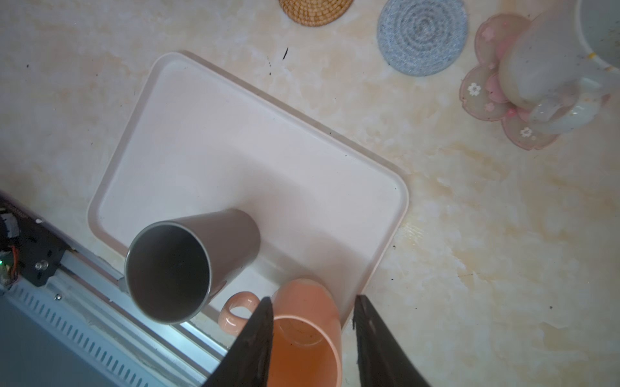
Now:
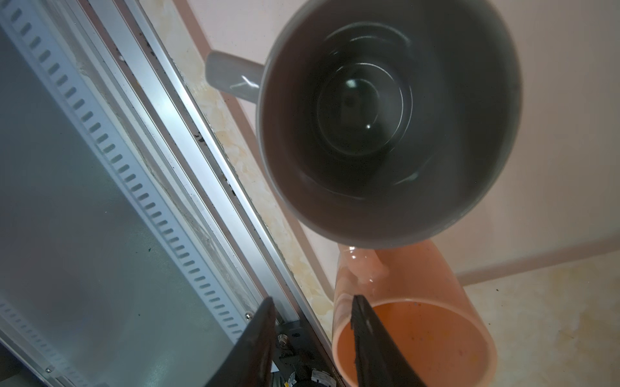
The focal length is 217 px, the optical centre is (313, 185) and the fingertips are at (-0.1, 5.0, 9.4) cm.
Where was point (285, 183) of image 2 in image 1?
[149, 308]
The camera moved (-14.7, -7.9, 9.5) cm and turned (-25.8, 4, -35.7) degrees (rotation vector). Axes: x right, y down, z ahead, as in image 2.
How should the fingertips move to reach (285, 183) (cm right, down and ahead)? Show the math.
Same point in image 1: (149, 308)
Lens distortion: small
Corrected for the turn = (149, 308) rotated by (25.8, -4, 35.7) degrees = (118, 88)
Disparity in x = 118 − 285 = -167 px
Pixels from centre = 118 − 313 = -195 px
Depth = (focal length × move right − pixels from centre × move ahead) / disparity = (217 × (-14.7) − (-195) × 9.5) / (-167) = (-3189.9 − (-1852.5)) / (-167) = -1337.4 / (-167) = 8.0 cm
Right of the camera = (x − centre x) × depth / focal length = (285 − 313) × 8.0 / 217 = -1.0 cm
Down from the camera = (y − centre y) × depth / focal length = (183 − 185) × 8.0 / 217 = -0.1 cm
From the fingertips = (right, down, depth) − fingertips = (-1.0, -0.1, 8.0) − (-0.1, 5.0, 9.4) = (-0.9, -5.1, -1.4) cm
If I closed now, would that point be between the fingertips? no
